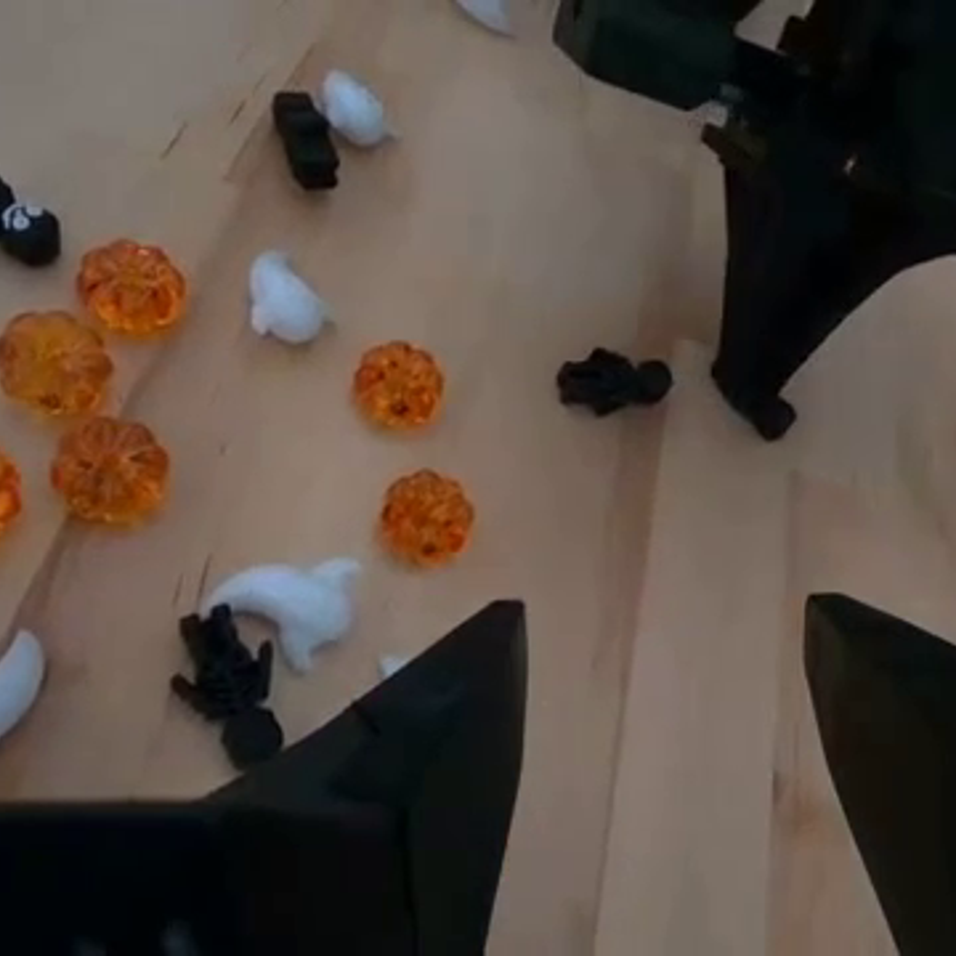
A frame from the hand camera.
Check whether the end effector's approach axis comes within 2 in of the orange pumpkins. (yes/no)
no
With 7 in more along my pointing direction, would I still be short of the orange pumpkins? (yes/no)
no
